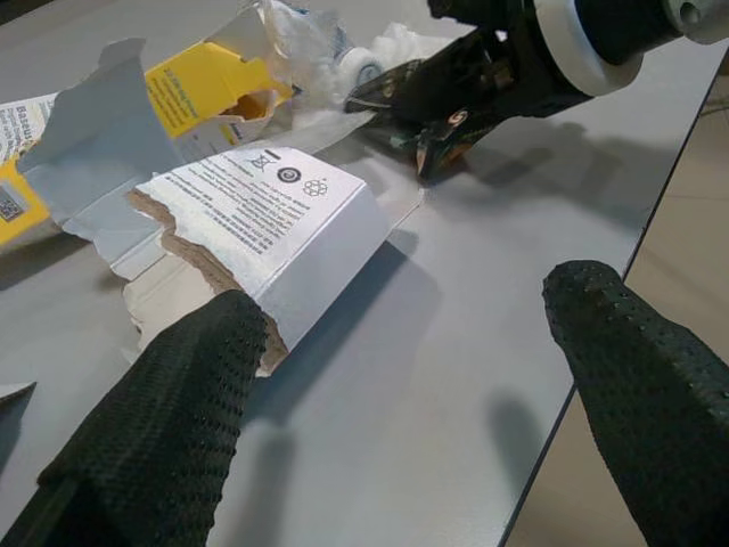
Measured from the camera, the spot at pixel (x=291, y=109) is 283 mm away.
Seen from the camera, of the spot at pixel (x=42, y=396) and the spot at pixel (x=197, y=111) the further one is the spot at pixel (x=197, y=111).
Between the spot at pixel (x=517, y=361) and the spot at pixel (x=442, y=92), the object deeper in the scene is the spot at pixel (x=442, y=92).
